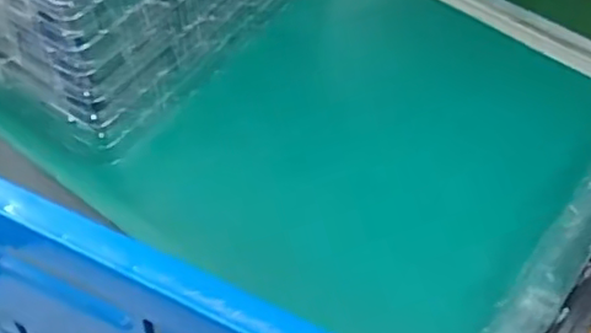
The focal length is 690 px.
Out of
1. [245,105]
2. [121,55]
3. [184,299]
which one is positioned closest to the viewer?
[184,299]

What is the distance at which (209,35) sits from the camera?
1.550 feet

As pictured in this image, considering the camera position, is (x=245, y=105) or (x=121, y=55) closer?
(x=121, y=55)

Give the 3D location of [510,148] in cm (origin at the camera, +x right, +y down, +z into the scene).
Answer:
(14.9, -1.3, 48.6)

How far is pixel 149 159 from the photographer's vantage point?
0.464 metres

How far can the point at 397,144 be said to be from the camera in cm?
52.6

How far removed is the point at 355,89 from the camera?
1.778ft

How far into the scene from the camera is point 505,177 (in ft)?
1.592

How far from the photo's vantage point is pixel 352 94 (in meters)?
0.543

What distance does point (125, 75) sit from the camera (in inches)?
16.24

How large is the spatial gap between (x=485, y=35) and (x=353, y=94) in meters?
0.108

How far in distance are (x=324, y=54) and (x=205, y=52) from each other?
11.1cm

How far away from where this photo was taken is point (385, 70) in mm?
537

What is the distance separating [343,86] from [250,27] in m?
0.088

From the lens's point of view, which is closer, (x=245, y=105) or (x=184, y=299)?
(x=184, y=299)

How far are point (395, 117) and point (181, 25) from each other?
182mm

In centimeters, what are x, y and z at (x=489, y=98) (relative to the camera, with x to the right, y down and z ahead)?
(13.9, -4.9, 50.1)

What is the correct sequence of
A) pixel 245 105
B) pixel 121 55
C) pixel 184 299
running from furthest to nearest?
pixel 245 105 → pixel 121 55 → pixel 184 299

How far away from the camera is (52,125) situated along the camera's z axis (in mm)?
436

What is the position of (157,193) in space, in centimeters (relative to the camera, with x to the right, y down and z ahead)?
(-9.6, 1.9, 47.6)

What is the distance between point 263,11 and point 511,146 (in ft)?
0.675

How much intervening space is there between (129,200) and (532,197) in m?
0.270

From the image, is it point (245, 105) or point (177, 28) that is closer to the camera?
point (177, 28)
